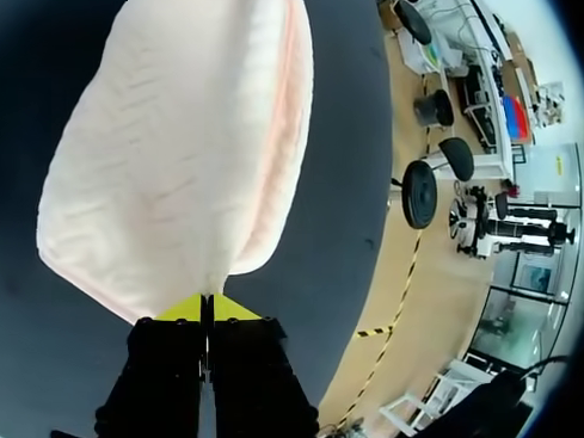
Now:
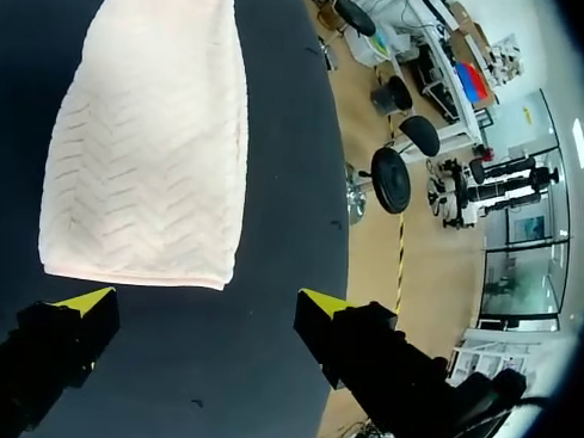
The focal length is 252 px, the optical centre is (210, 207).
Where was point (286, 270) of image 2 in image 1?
[311, 280]
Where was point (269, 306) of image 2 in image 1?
[287, 314]
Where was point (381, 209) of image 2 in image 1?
[404, 220]
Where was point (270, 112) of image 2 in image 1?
[328, 110]
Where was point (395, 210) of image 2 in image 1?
[417, 226]
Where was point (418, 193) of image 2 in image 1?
[441, 213]
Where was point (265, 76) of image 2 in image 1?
[328, 70]
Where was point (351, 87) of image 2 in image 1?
[396, 90]
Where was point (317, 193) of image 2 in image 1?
[358, 206]
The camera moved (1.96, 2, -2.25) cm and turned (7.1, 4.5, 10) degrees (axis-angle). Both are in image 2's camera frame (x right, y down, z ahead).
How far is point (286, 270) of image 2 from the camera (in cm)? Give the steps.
Same point in image 1: (311, 280)
Lens distortion: too large to triangulate
Estimated depth ≈ 26.6 cm
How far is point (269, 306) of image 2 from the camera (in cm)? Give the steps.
Same point in image 1: (287, 314)
Lens distortion: too large to triangulate
Estimated depth ≈ 25.5 cm
